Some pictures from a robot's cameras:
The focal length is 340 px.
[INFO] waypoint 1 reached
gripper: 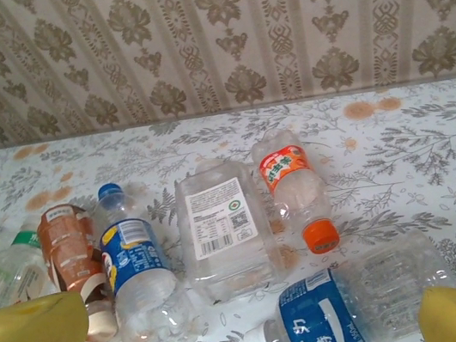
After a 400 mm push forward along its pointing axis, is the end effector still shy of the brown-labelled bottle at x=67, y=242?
no
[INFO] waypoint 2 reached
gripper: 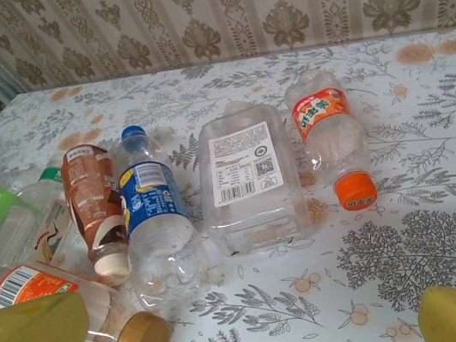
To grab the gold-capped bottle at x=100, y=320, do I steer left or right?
left
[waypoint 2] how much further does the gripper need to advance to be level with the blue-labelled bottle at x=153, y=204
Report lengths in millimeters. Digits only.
186
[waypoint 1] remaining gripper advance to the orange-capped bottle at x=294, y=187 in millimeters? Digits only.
219
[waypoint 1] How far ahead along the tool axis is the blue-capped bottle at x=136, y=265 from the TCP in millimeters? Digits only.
175
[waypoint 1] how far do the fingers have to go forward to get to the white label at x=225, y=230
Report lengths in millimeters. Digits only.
196
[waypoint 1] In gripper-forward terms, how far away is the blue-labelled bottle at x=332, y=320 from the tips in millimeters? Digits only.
95
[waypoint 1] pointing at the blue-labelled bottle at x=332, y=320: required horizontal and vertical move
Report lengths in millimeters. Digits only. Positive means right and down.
(57, 112)
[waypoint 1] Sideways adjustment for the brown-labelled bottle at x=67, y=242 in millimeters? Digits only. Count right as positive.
-193
